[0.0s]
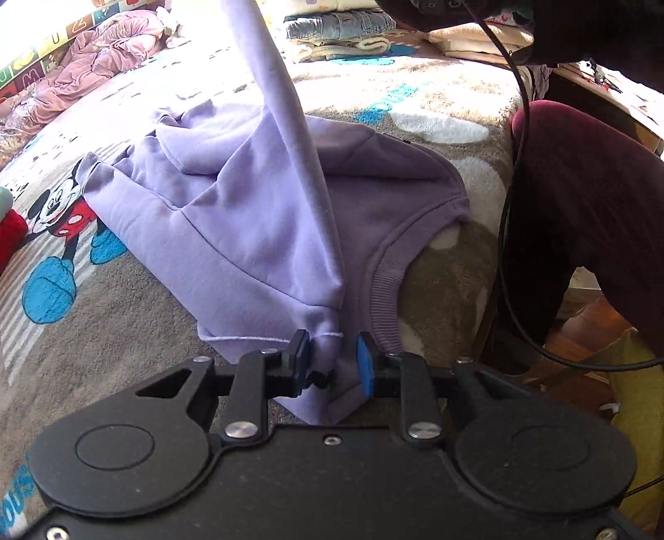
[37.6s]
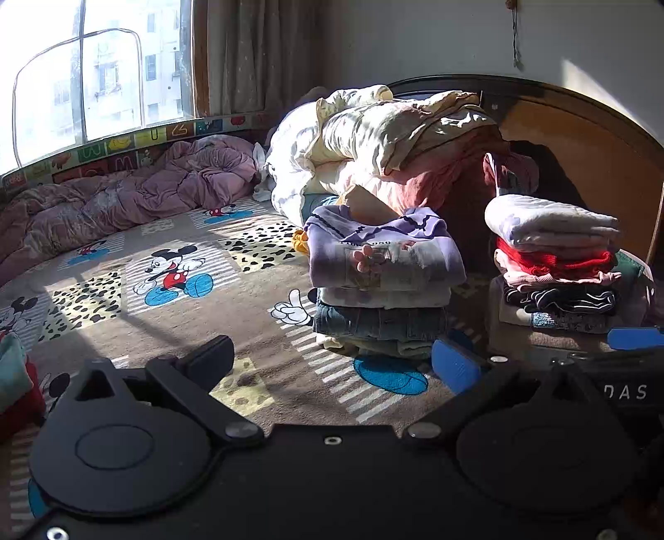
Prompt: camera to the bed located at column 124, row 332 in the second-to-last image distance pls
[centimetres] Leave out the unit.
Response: 18.5

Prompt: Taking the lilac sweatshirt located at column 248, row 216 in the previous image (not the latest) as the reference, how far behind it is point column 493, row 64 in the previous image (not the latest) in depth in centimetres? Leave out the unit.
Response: 30.3

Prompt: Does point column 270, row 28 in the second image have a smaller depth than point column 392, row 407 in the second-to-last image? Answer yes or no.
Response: no

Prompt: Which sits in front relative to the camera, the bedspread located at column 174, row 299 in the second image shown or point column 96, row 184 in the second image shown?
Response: bedspread located at column 174, row 299 in the second image shown

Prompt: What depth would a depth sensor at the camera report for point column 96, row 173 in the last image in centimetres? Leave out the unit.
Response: 124.4

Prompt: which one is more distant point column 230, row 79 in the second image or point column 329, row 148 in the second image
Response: point column 230, row 79 in the second image

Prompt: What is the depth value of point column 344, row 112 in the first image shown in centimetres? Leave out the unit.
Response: 34.9

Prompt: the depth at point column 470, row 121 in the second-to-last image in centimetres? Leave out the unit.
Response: 33.5

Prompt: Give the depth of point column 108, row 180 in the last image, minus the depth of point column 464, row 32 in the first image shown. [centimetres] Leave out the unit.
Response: 78.4

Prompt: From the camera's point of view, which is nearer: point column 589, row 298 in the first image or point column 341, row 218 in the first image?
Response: point column 341, row 218 in the first image

